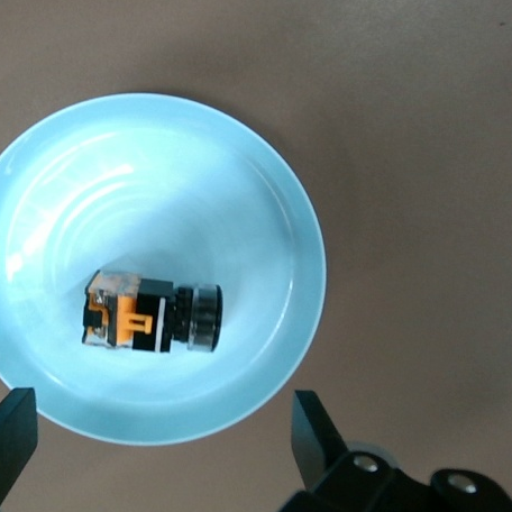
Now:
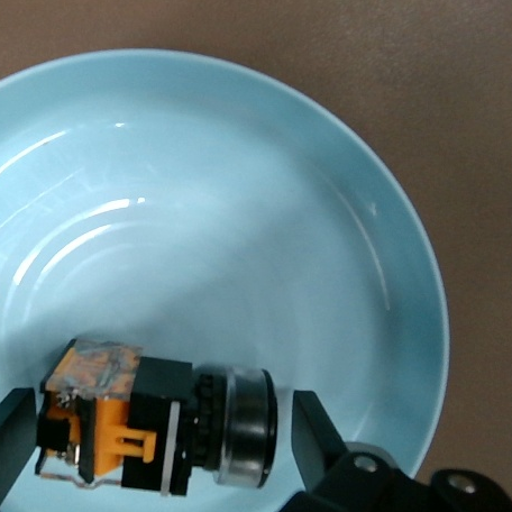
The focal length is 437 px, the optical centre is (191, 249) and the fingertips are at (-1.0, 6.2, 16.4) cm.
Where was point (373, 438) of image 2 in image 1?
[291, 320]
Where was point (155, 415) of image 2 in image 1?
[151, 305]
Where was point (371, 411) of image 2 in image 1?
[288, 305]
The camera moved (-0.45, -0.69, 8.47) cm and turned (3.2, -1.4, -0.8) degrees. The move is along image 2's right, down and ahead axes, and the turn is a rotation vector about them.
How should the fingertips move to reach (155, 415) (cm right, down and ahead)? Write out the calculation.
Match in image 1: (151, 305)
Lens distortion: small
Without the rotation = (151, 305) rotated by (-3.2, 1.4, 0.8) degrees = (160, 329)
Parallax in y = 329 − 415 = -86 px
Pixels from centre = 329 − 249 = 80 px
Depth = (focal length × move down − pixels from centre × move ahead) ÷ parallax = (437 × (-0.69) − 80 × 8.47) ÷ (-86) = (-301.53 − 677.6) ÷ (-86) = -979.13 ÷ (-86) = 11.4 cm
Right of the camera = (x − centre x) × depth ÷ focal length = (155 − 191) × 11.4 ÷ 437 = -0.9 cm
Down from the camera = (y − centre y) × depth ÷ focal length = (415 − 249) × 11.4 ÷ 437 = 4.3 cm
Offset = (right, down, depth) − fingertips = (-0.9, 4.3, 11.4) − (-1.0, 6.2, 16.4) = (0.1, -1.9, -5.0) cm
Between the fingers? no
